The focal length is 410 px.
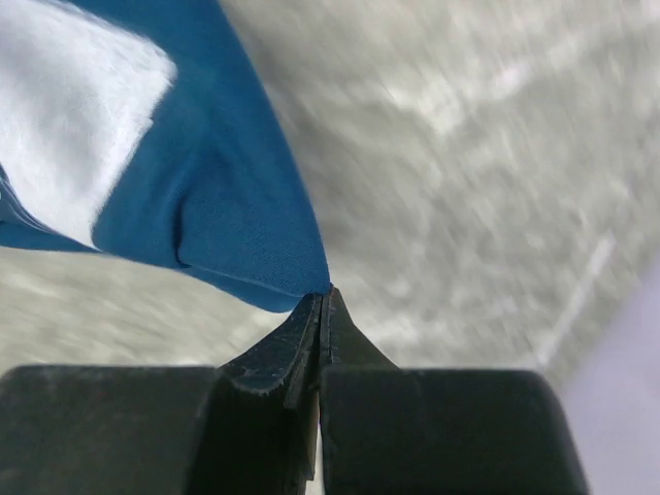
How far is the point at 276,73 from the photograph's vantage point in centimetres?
22.3

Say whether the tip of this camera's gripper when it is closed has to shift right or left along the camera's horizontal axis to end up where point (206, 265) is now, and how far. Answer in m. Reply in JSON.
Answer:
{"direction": "left", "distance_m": 0.063}

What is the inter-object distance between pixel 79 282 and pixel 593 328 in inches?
13.58

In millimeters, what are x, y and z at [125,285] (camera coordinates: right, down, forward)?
(-131, 24, 248)

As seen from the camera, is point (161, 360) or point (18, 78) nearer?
point (18, 78)

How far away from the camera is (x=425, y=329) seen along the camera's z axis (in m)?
0.275

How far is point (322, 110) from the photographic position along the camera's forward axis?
0.755 feet

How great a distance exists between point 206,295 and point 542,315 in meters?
0.227

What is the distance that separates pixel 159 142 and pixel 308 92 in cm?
8.5

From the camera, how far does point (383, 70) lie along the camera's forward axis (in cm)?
22.7

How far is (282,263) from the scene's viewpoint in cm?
19.8

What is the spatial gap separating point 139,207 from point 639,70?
0.977 feet

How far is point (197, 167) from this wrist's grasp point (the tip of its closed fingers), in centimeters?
10.2

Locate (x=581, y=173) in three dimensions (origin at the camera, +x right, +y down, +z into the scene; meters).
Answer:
(0.154, -0.045, 0.254)

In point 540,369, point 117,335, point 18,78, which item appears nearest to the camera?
point 18,78

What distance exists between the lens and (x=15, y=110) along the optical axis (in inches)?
7.80

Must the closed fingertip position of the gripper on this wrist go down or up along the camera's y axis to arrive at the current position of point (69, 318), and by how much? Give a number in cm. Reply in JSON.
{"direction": "down", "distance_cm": 2.7}

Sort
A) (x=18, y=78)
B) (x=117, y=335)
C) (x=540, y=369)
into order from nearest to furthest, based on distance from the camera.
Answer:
(x=18, y=78)
(x=117, y=335)
(x=540, y=369)

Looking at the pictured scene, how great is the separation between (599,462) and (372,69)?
31.2 centimetres

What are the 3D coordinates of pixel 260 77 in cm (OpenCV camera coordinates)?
(-4.3, -9.3, 22.3)

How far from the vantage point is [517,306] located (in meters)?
0.277

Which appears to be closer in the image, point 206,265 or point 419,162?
point 206,265

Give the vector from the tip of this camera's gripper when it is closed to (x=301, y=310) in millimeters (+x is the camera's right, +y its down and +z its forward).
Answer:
(-5, 0, -33)

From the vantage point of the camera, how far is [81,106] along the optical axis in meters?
0.198

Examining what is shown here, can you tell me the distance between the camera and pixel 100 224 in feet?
0.704

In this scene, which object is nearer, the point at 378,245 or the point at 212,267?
the point at 212,267

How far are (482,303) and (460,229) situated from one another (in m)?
0.056
